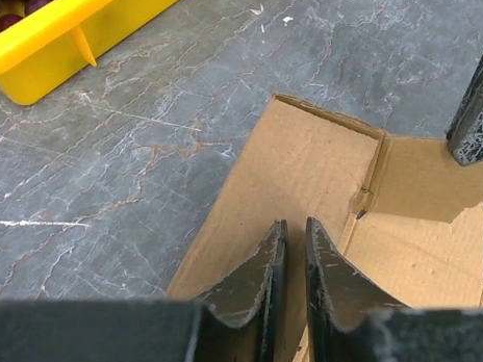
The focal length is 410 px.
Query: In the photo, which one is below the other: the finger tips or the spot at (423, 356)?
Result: The spot at (423, 356)
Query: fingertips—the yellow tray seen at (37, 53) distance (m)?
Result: 0.188m
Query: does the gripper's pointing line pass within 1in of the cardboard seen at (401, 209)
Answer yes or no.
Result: No
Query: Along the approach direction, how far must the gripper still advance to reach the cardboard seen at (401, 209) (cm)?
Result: 4.9cm
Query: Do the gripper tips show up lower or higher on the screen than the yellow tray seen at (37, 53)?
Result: Lower
